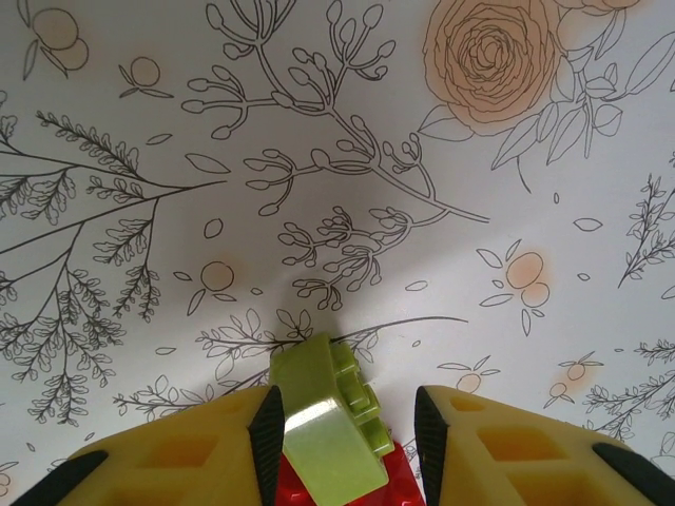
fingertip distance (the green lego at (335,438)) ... 0.011 metres
